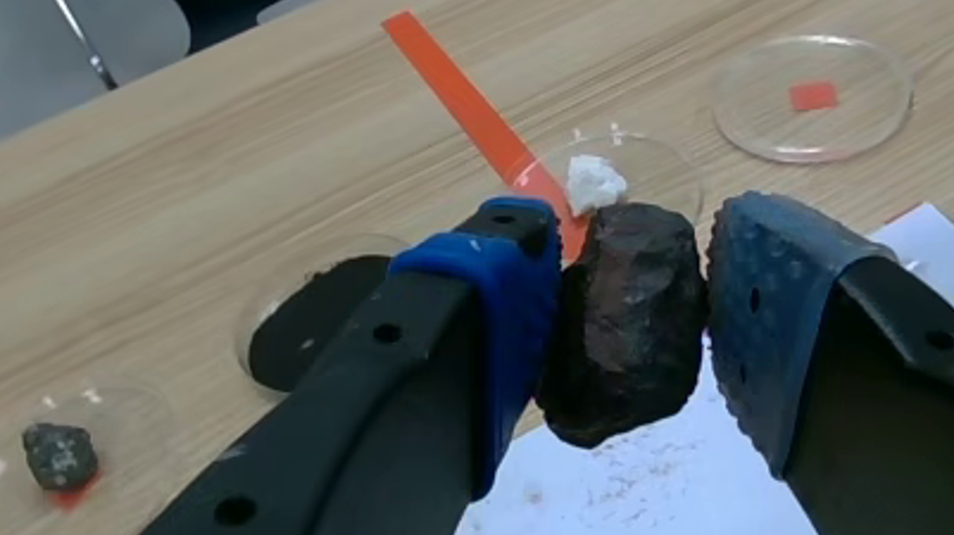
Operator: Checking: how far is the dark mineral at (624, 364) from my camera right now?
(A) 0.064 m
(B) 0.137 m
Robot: (B)
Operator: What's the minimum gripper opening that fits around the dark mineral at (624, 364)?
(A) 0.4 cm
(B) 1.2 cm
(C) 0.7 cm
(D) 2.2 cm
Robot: (D)
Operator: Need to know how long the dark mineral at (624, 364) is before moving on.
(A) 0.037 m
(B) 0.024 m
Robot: (A)
